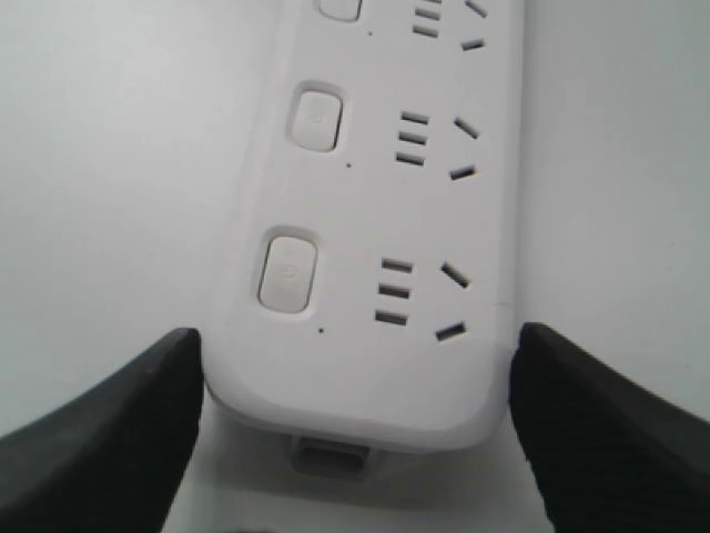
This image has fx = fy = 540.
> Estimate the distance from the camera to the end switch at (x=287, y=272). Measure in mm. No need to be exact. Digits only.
123
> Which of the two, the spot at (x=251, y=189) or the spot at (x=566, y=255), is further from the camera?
spot at (x=566, y=255)
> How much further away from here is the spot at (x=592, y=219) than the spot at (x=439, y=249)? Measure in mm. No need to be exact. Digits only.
48
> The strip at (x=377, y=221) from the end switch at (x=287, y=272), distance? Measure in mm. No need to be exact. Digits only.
25
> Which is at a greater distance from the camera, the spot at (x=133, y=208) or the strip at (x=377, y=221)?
spot at (x=133, y=208)
